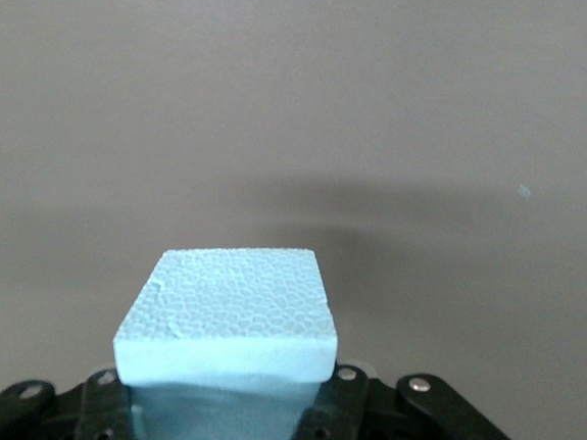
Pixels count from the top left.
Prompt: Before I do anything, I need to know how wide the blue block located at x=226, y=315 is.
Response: Around 61 mm, I'd say.

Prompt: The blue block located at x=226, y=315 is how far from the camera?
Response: Roughly 115 mm.

